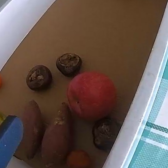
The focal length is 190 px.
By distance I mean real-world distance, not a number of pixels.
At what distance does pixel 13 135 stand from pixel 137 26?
31.3 centimetres

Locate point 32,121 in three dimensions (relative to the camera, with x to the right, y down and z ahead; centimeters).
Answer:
(-6.9, 5.1, 24.6)

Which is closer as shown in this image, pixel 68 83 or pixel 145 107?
pixel 145 107

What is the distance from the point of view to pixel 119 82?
0.981 ft

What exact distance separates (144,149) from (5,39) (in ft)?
1.025

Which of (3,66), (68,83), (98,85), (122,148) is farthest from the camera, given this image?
(3,66)

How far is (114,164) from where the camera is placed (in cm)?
16.1

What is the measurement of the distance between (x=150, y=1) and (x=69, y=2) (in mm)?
190

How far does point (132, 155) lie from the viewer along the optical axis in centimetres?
24.2

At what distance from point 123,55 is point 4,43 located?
0.752ft

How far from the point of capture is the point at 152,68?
191 mm

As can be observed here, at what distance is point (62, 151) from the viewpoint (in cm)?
23.9

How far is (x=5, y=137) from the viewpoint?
9.4 cm

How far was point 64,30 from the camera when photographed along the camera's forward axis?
38.3 cm

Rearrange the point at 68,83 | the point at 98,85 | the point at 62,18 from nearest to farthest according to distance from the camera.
the point at 98,85 → the point at 68,83 → the point at 62,18

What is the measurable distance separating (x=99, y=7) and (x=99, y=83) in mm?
231

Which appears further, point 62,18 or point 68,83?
point 62,18

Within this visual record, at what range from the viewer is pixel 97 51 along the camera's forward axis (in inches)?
13.27

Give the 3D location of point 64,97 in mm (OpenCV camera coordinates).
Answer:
(-32, 22, 307)

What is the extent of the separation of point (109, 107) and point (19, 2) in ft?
0.881

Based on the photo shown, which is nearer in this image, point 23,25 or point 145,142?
point 145,142

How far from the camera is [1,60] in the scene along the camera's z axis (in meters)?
0.353

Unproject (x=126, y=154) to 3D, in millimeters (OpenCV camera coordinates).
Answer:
(38, 65, 164)
